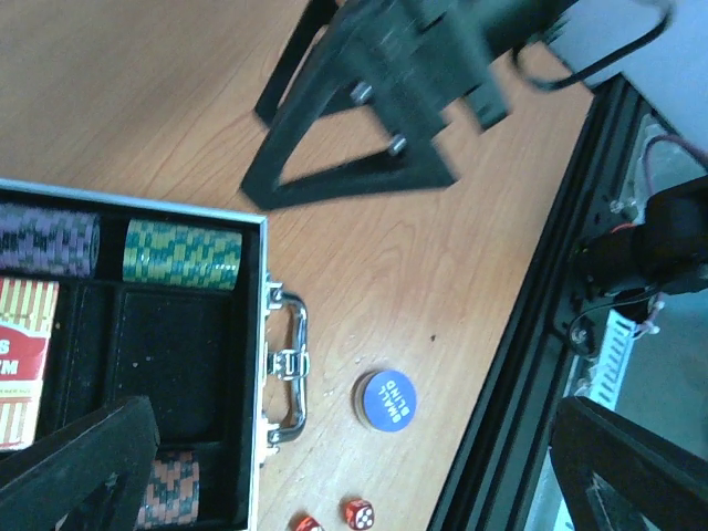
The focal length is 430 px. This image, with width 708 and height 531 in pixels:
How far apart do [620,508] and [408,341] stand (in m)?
0.293

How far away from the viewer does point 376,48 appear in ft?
0.412

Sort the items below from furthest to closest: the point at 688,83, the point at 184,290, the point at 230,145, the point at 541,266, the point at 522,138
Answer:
the point at 688,83 > the point at 522,138 > the point at 541,266 > the point at 230,145 > the point at 184,290

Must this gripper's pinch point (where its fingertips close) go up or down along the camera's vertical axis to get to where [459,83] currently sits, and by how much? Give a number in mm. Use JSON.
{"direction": "up", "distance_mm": 98}

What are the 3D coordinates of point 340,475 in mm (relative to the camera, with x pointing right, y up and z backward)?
(-7, -154, -320)

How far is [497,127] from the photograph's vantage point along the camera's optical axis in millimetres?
479

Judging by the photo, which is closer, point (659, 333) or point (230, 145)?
point (230, 145)

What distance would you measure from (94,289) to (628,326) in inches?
20.88

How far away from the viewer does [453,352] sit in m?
0.386

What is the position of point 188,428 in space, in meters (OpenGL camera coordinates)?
(-0.105, -0.105, -0.280)

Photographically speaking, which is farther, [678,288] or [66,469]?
[678,288]

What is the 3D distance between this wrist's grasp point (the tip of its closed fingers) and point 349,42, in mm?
104

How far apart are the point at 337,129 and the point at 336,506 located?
30.7 centimetres

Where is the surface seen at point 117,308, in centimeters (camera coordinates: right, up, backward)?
(-14.6, -2.5, -27.0)

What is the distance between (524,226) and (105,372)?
1.330 ft

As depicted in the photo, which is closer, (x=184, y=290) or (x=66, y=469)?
(x=66, y=469)

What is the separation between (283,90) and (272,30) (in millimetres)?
199

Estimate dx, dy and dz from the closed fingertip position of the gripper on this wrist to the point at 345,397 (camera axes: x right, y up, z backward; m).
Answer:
(-0.004, -0.066, -0.240)

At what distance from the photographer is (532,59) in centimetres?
53.8

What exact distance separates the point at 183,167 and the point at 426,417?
10.94 inches

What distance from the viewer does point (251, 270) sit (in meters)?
0.290

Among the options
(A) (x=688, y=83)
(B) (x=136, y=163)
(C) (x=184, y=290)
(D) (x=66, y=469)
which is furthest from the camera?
(A) (x=688, y=83)

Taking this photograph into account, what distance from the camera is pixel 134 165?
31.0 centimetres

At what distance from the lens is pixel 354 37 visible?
4.90 inches

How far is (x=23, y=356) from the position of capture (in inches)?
9.28

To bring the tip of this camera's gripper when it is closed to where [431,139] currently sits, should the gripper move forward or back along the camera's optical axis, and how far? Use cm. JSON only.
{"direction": "forward", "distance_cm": 4.8}

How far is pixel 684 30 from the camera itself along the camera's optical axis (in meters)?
0.531
